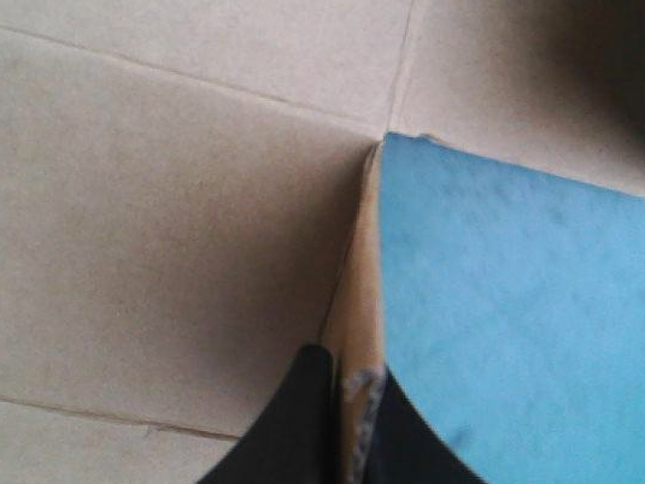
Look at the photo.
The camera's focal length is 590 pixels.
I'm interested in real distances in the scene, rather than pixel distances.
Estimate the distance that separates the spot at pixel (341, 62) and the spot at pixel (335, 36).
around 7 mm
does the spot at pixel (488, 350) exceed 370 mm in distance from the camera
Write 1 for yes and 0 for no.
0
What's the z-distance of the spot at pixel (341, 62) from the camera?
around 162 mm
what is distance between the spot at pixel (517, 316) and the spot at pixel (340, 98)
around 91 mm
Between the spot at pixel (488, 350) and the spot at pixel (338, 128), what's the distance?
around 89 mm
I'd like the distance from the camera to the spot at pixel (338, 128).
around 167 mm
